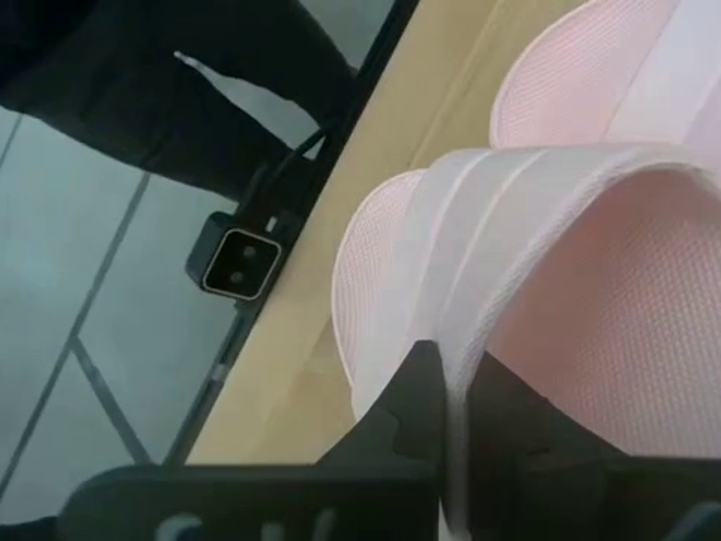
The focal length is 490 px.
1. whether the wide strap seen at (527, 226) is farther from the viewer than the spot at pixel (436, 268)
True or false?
False.
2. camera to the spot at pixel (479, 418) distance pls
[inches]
Roughly 2.9 in.
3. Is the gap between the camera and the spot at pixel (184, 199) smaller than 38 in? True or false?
False.
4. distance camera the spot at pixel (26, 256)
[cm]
Roughly 270.2 cm.
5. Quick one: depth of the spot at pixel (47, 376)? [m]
Roughly 2.303 m.
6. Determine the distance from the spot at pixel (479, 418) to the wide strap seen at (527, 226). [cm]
Roughly 4.0 cm.
